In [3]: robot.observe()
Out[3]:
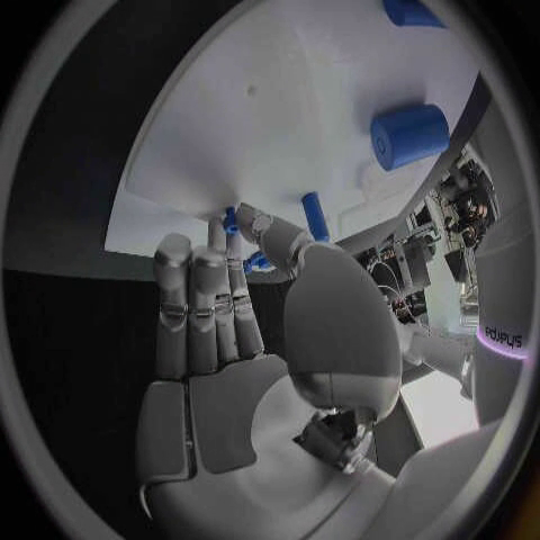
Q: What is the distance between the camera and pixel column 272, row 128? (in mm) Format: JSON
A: {"result_mm": 72}
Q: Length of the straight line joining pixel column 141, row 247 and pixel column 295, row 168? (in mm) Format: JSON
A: {"result_mm": 183}
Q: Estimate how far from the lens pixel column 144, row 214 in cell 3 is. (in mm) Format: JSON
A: {"result_mm": 103}
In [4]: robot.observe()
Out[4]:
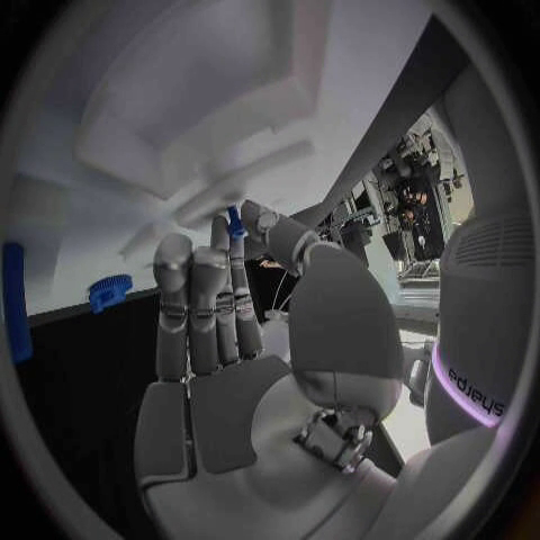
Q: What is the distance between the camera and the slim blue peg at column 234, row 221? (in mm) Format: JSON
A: {"result_mm": 117}
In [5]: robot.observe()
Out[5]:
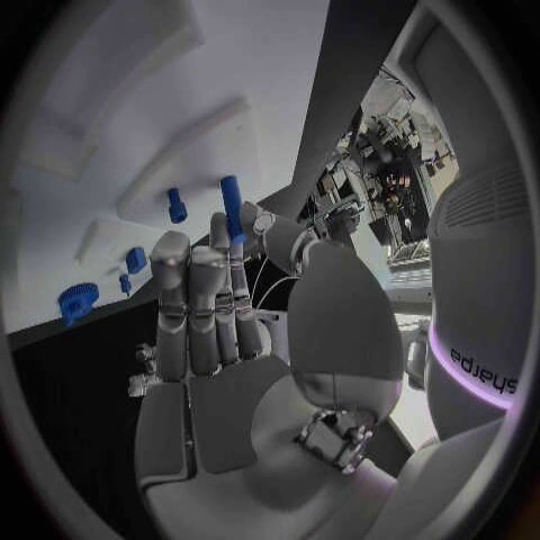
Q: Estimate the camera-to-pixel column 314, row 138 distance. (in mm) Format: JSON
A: {"result_mm": 144}
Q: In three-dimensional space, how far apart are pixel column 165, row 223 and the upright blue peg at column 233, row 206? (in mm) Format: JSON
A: {"result_mm": 74}
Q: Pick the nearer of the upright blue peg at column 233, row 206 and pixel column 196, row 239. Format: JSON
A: {"result": "upright blue peg at column 233, row 206"}
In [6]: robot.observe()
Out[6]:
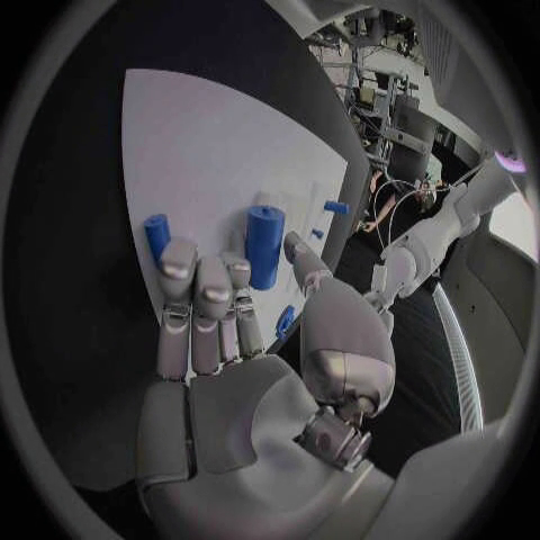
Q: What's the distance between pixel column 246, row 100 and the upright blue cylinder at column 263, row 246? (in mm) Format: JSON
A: {"result_mm": 103}
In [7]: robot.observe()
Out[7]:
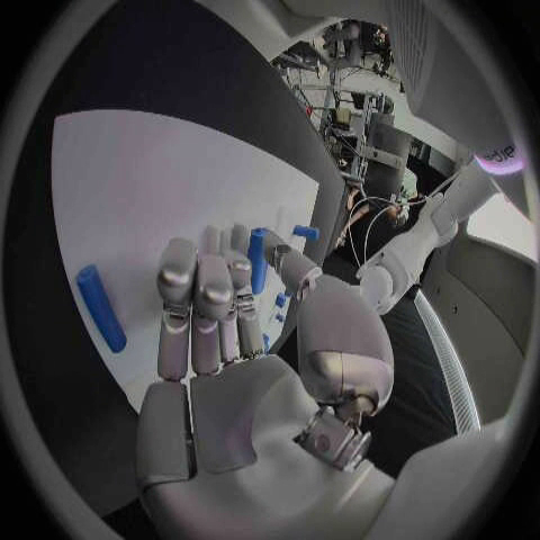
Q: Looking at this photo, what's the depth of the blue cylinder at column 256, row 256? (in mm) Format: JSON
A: {"result_mm": 157}
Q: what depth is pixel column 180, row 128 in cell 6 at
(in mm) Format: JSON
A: {"result_mm": 69}
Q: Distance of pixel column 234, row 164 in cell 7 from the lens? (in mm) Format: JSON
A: {"result_mm": 127}
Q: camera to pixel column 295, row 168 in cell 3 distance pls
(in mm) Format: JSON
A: {"result_mm": 109}
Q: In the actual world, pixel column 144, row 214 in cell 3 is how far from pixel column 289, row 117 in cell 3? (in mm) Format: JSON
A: {"result_mm": 128}
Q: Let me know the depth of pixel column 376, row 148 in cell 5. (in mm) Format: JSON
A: {"result_mm": 1612}
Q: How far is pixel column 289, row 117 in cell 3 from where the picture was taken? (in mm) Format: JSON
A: {"result_mm": 69}
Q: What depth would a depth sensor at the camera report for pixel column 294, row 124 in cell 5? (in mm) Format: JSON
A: {"result_mm": 108}
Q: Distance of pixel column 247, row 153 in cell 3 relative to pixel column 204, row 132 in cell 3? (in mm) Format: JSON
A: {"result_mm": 30}
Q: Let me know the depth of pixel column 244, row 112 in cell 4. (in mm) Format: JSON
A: {"result_mm": 51}
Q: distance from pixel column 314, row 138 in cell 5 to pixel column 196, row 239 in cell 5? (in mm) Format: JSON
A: {"result_mm": 204}
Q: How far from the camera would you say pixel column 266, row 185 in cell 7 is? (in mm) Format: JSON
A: {"result_mm": 172}
